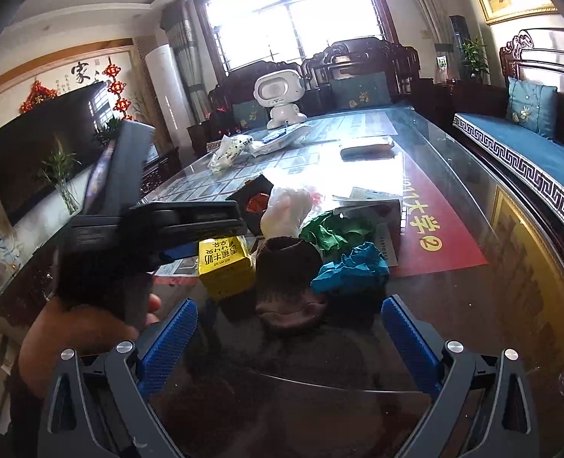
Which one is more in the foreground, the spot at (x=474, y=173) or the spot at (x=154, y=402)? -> The spot at (x=154, y=402) is the nearer one.
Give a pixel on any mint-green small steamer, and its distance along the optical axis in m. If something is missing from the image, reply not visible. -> not visible
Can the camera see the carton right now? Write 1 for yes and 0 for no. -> 1
